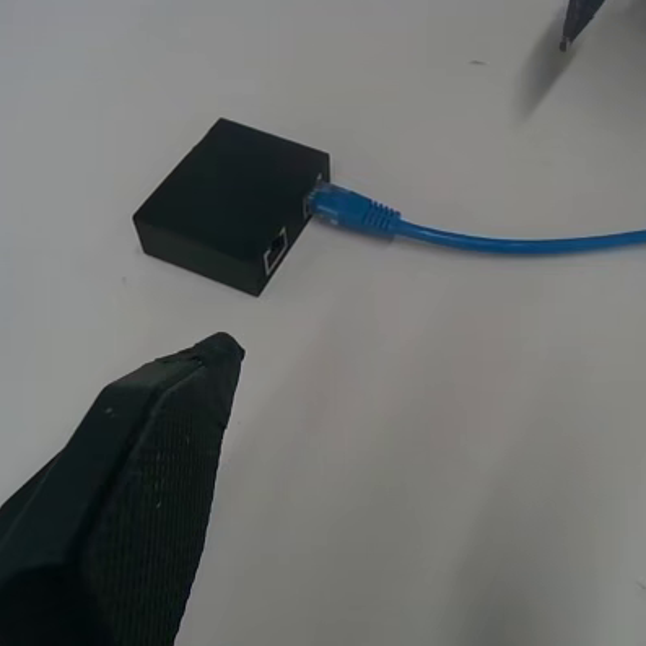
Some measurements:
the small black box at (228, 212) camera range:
8.2 in
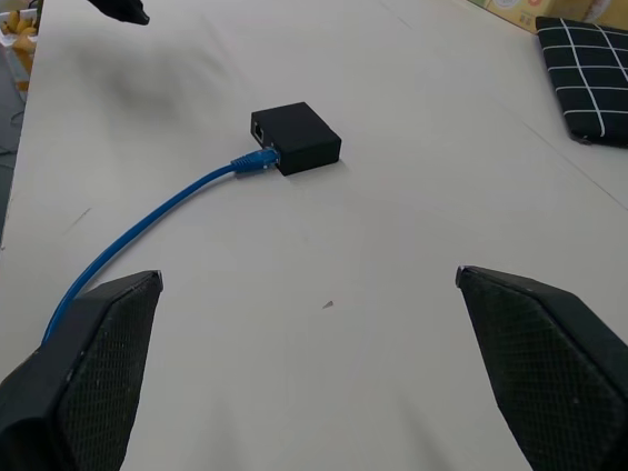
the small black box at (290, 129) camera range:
11.7 in
